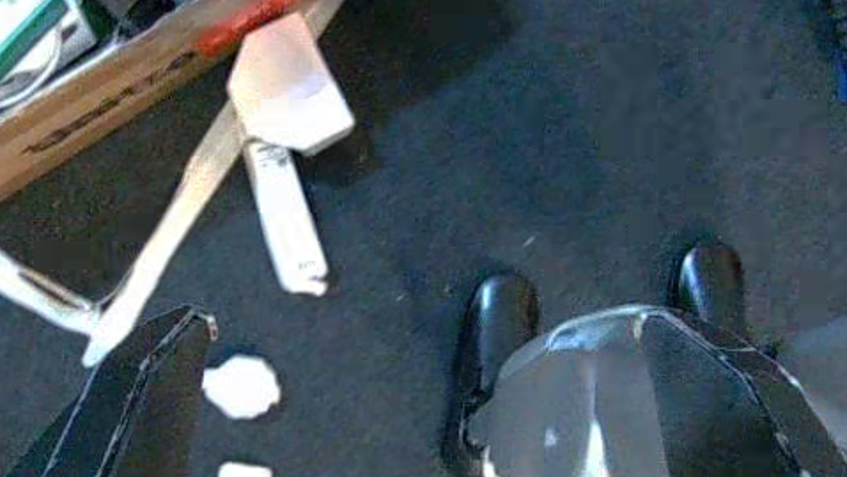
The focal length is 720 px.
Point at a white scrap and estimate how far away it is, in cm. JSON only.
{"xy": [241, 387], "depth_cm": 63.3}
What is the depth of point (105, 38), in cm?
57.2
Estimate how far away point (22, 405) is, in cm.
64.2
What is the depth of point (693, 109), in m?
0.689
